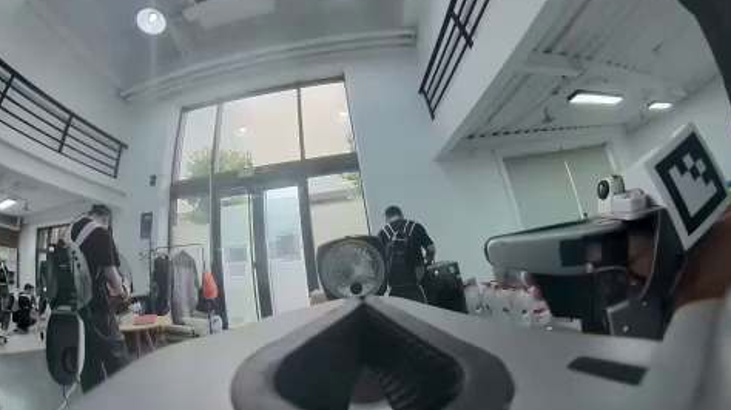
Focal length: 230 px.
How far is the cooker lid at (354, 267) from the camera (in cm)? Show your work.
True span ≈ 25.8 cm
Edge pixels: (316, 267), (386, 267)
Span in pixels = 386 − 316 = 70 px
Depth = focal length × true span ÷ span in pixels = 230 × 25.8 ÷ 70 = 84.8 cm
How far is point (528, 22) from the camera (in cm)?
127.5
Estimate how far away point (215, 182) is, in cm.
365.5
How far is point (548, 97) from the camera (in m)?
2.471
